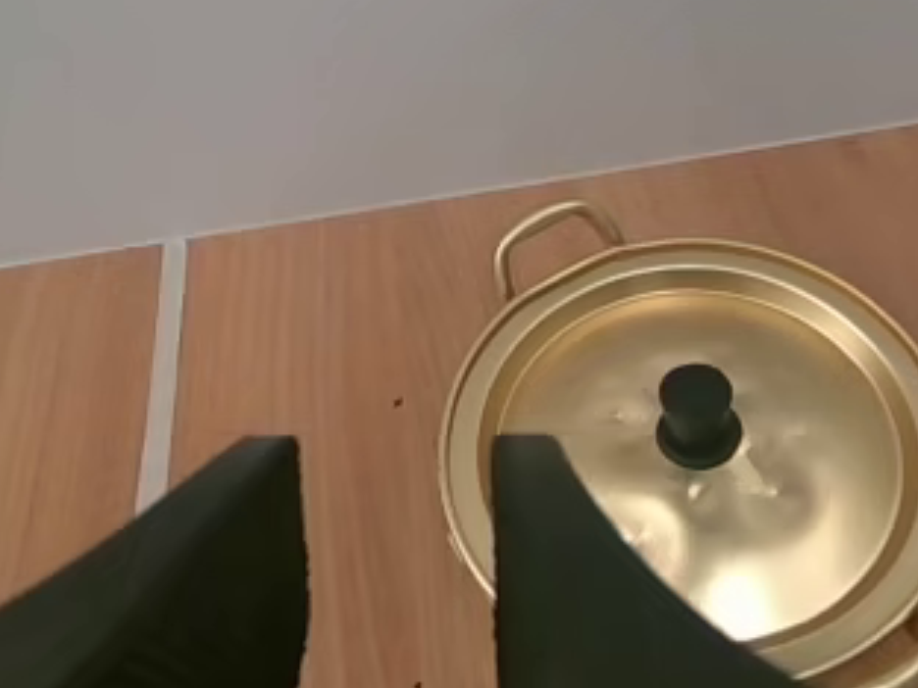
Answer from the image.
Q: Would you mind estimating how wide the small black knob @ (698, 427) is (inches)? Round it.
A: around 1in
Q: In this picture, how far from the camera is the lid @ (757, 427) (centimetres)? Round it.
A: around 37cm
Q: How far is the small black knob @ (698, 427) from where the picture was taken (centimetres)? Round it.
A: around 35cm
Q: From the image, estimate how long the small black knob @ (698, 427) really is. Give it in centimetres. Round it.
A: around 3cm
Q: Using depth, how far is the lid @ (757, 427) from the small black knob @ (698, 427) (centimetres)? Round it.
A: around 3cm
